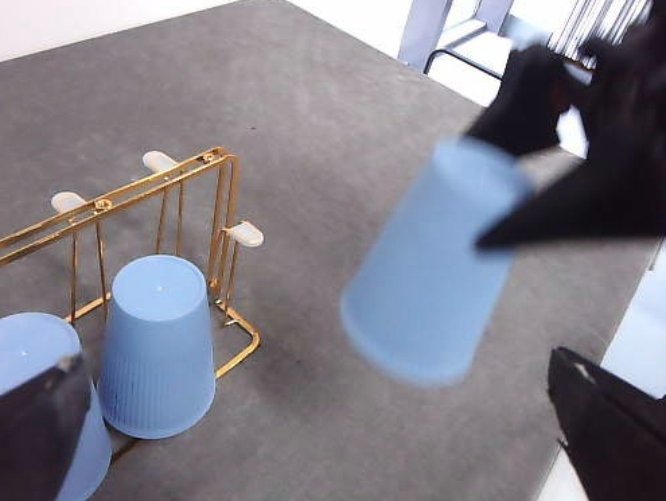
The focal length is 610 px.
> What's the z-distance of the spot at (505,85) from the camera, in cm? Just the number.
33.5
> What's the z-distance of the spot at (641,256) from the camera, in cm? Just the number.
79.4
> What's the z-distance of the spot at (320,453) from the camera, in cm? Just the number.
49.2
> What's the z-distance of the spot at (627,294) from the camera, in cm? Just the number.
73.0
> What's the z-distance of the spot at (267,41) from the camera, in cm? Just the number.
100.2
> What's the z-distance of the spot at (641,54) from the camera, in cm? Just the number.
27.2
